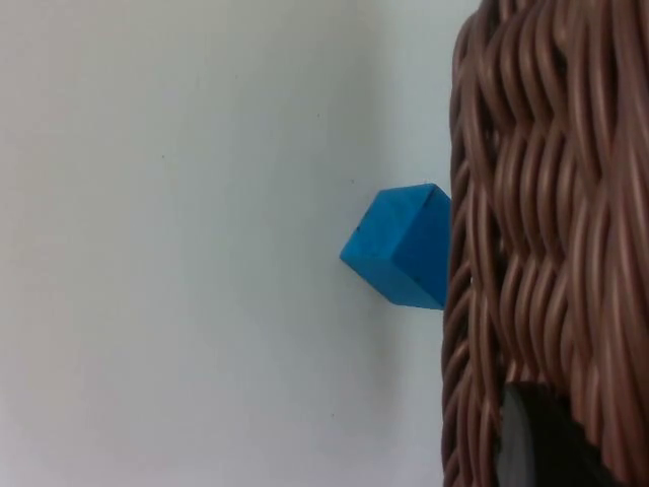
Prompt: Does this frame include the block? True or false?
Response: true

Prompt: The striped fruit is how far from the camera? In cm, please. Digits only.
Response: not in this picture

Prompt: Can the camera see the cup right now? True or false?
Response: false

